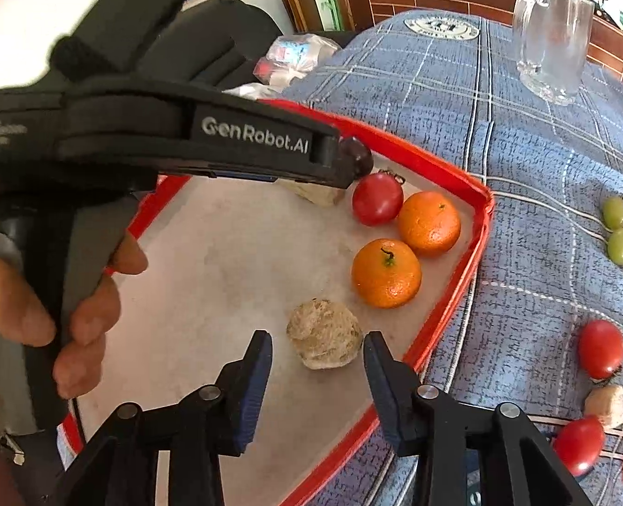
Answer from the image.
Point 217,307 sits 16.8 centimetres from the camera.
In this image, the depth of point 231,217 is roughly 19.5 centimetres.
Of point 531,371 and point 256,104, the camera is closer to point 256,104.
